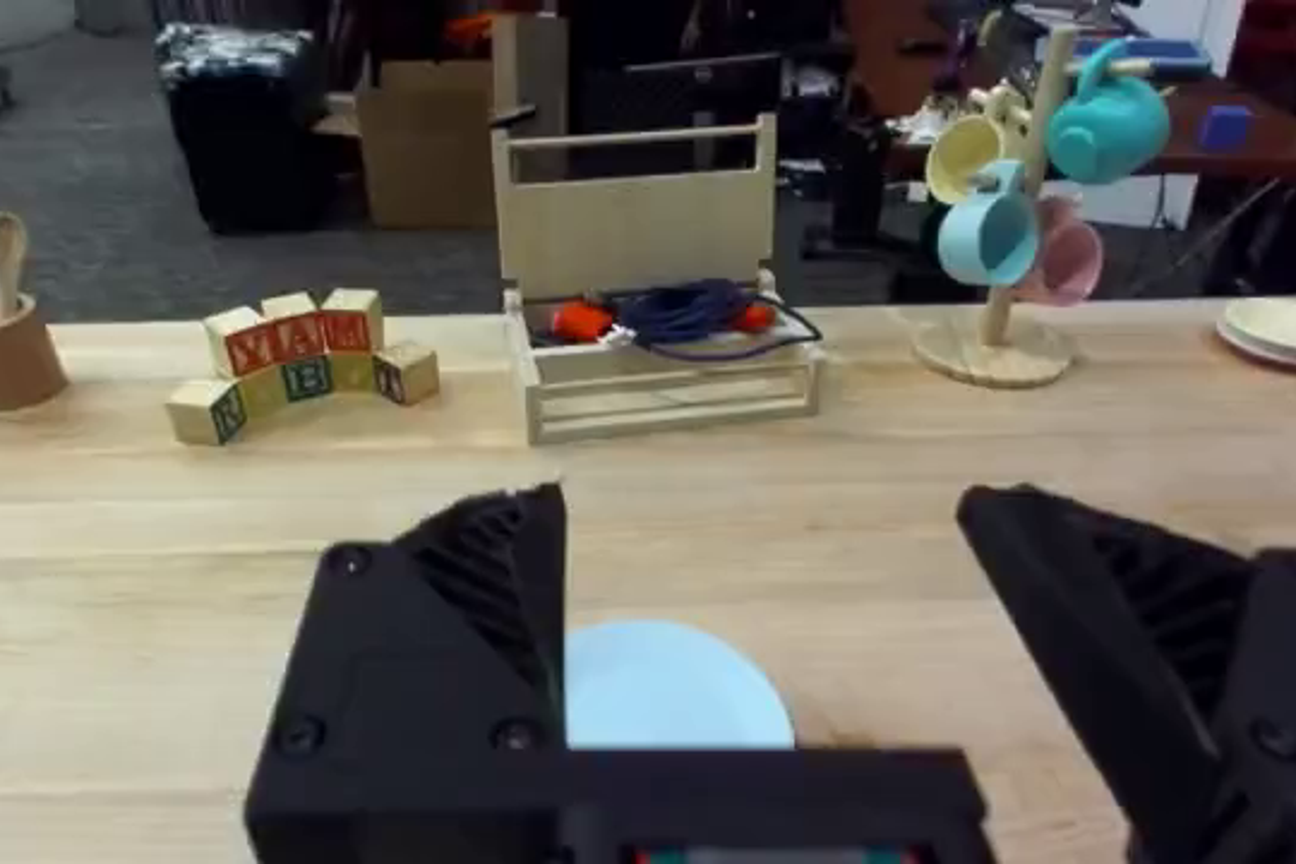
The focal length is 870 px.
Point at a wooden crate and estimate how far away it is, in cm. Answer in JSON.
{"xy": [613, 231], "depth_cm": 57.5}
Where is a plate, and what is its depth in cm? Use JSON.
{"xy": [666, 692], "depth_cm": 36.6}
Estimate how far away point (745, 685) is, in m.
0.363
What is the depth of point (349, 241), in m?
2.599
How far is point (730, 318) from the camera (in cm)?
54.7
